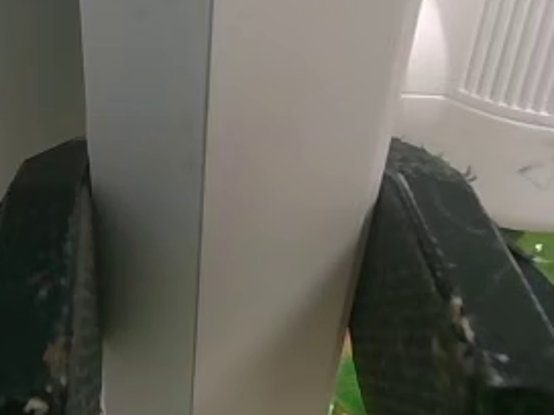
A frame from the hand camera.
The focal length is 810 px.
- Is the surface at (27,407) more than 100 mm from where the picture was taken?
= nope
- How far back from the lens is the surface at (312,281) in mm? Number only.
= 84
- Range to the surface at (265,230) in mm? Number only.
= 78
- Tell me the distance from the viewpoint to the surface at (161,155). I need it in mm. Number only.
= 73
- For this image, determine the depth of the surface at (396,19). I need it in mm. Number only.
= 68
- If I'm looking through this camera, how far away is the surface at (514,328) in mm? Number only.
= 67
